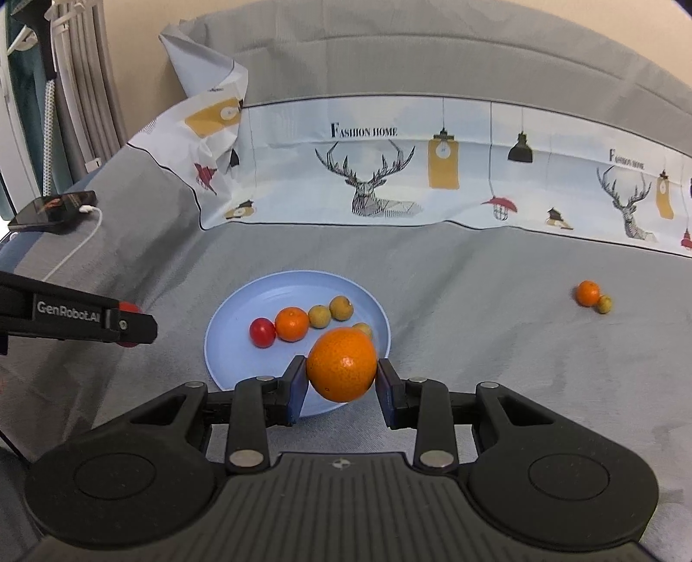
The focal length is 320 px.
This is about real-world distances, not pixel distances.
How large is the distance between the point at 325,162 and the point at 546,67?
515 millimetres

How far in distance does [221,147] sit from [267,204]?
0.153m

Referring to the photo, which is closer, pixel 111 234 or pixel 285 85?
pixel 111 234

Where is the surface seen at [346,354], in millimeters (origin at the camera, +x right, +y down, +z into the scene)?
(2, 26, 128)

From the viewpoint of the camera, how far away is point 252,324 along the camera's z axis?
0.341 metres

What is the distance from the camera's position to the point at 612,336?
0.328 metres

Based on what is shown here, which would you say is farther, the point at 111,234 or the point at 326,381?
the point at 111,234

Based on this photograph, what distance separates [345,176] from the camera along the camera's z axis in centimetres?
62.2

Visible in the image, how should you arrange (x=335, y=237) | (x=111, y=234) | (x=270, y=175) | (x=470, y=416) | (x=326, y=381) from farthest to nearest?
(x=270, y=175) → (x=335, y=237) → (x=111, y=234) → (x=326, y=381) → (x=470, y=416)

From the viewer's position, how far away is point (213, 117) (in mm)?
522

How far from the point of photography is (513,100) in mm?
491

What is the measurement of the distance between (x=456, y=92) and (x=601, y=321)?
0.475 meters

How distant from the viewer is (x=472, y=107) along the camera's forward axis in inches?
20.34

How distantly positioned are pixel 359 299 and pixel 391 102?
0.405 meters

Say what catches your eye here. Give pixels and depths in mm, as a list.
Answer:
- big orange [341, 364]: 126 mm
- small yellow-green fruit [604, 303]: 352 mm

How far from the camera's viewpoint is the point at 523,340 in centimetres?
33.9

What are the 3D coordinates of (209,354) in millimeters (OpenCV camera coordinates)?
(-139, 67, 314)

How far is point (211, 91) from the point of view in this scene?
1.575 ft
